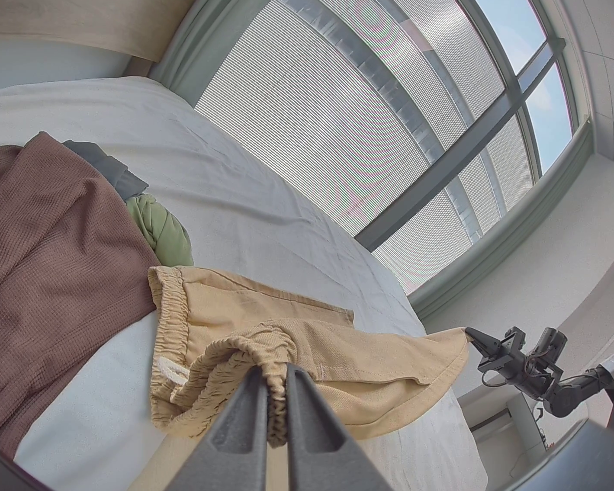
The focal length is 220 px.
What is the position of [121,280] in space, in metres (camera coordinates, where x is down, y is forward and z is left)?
(0.033, 0.163, 0.170)

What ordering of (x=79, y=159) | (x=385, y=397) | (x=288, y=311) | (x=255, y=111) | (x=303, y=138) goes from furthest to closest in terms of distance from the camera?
1. (x=303, y=138)
2. (x=255, y=111)
3. (x=288, y=311)
4. (x=79, y=159)
5. (x=385, y=397)

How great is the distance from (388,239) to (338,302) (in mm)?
1099

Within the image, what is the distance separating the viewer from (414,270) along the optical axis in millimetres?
1753

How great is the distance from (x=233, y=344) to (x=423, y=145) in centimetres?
160.4

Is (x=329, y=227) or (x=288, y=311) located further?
(x=329, y=227)

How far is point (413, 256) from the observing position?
1.675 meters

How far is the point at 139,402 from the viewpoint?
0.398 ft

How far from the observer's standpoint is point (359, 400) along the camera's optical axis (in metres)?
0.097

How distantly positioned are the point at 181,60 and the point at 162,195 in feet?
2.858

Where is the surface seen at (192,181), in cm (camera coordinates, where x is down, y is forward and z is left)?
(-14.1, 43.2, 24.3)

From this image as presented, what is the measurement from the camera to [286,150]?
116.9cm

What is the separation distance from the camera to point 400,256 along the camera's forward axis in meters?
1.655

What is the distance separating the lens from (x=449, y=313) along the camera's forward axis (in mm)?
1840

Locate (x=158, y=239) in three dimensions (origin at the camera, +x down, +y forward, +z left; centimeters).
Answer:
(-0.8, 22.5, 17.1)

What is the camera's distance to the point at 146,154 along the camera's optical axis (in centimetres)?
36.2

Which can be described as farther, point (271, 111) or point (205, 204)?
point (271, 111)

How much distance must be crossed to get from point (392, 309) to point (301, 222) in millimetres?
571

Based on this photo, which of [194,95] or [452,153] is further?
[452,153]

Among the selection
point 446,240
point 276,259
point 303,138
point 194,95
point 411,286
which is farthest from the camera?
point 411,286

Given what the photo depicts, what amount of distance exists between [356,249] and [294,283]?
2.628 feet

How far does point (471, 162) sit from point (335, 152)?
0.955 meters

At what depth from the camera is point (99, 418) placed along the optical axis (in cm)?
8.6
